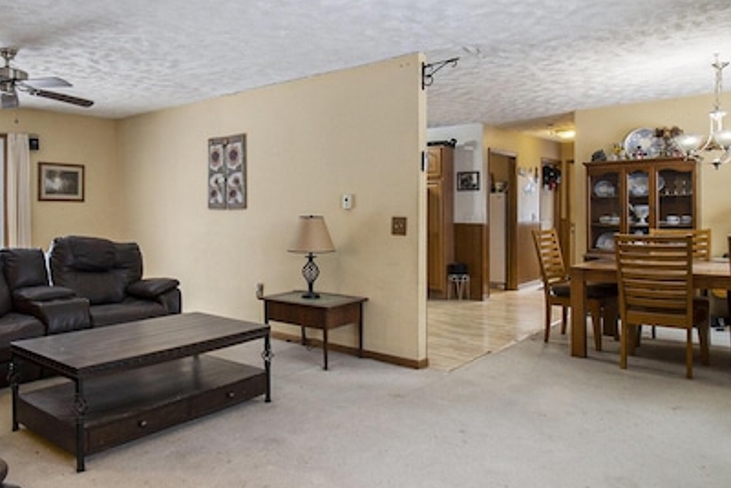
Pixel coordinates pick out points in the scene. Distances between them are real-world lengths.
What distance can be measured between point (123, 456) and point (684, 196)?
19.6 feet

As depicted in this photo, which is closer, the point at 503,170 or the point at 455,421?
the point at 455,421

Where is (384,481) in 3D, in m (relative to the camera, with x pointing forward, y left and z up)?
(2.57, -0.08, -1.05)

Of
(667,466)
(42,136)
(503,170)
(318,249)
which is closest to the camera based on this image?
(667,466)

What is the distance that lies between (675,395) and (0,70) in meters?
4.85

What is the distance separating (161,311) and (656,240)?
3.82 metres

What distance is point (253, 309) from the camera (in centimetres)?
564

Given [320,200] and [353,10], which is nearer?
[353,10]

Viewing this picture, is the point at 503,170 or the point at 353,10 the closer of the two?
the point at 353,10

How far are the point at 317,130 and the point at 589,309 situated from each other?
8.84ft

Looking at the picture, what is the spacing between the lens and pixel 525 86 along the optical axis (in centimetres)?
557

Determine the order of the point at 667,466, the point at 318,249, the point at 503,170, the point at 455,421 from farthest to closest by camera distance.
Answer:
the point at 503,170, the point at 318,249, the point at 455,421, the point at 667,466

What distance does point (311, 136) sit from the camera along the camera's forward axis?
4994 millimetres

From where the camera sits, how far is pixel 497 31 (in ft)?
12.7

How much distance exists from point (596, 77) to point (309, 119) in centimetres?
255

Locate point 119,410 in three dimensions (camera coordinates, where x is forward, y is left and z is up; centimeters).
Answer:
(282, 125, -84)

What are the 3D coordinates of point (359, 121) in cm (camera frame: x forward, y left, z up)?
(467, 7, 99)

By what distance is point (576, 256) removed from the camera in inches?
277

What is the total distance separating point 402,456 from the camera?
284cm

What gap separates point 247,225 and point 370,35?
2.45 meters

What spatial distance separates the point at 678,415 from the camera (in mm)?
3501

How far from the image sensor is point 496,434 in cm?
316

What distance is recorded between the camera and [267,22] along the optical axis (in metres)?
3.56
